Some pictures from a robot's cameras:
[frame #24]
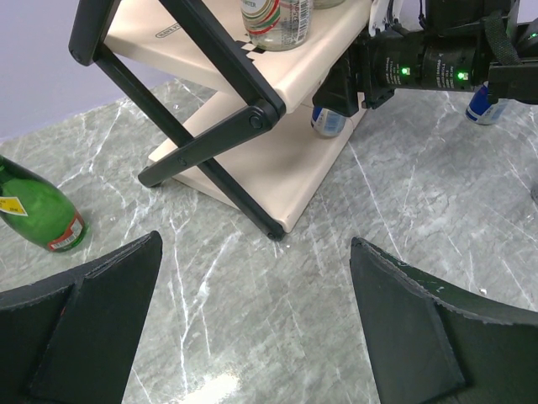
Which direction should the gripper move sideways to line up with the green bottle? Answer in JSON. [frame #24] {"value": "left"}
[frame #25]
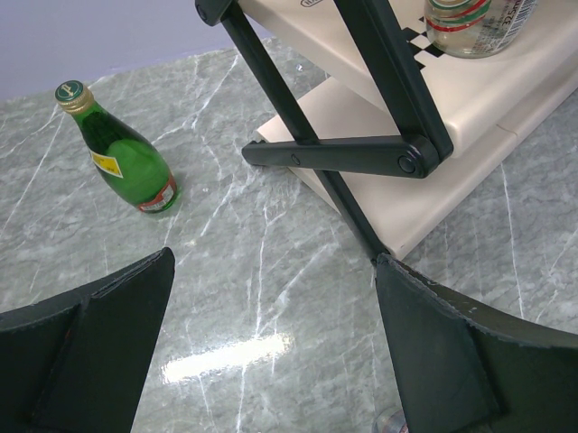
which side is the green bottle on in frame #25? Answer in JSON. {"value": "left"}
